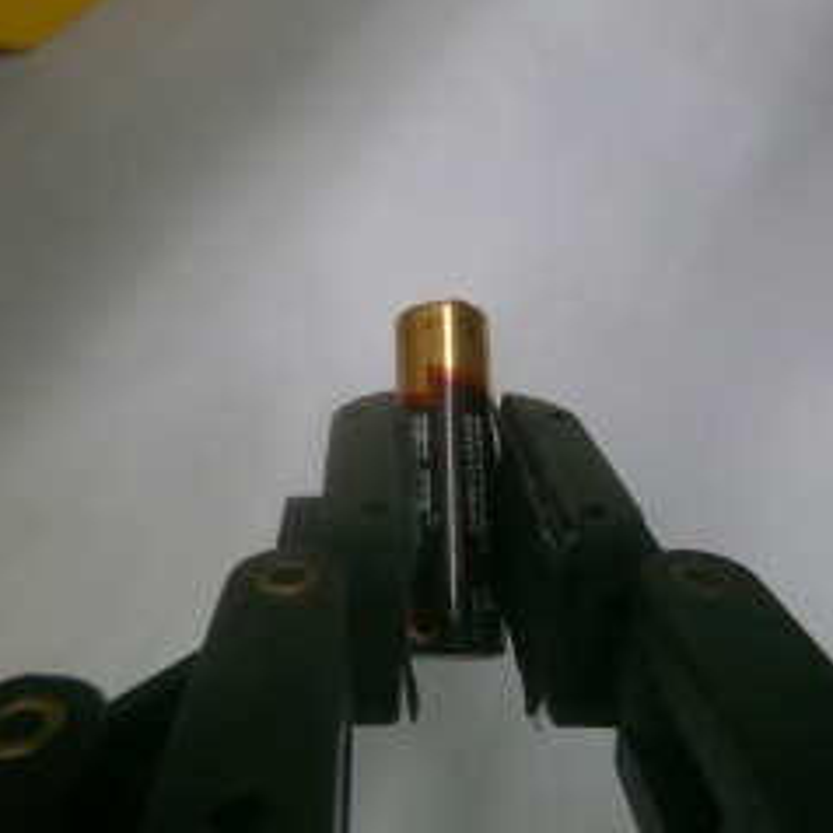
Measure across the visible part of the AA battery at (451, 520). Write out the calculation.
True size ≈ 4.2 cm
Edge pixels: (439, 302), (459, 651)
Size in the image = √((459 - 439)² + (651 - 302)²) = 350 px
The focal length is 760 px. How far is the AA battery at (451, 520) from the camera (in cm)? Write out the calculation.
Distance from the camera = focal length · true size / size in the image = 760 · 4.2 / 350 = 9.1 cm
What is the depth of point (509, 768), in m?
0.144
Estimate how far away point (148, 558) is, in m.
0.142
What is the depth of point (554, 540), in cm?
7.6
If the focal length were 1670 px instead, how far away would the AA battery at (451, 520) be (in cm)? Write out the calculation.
Distance from the camera = focal length · true size / size in the image = 1670 · 4.2 / 350 = 20.0 cm
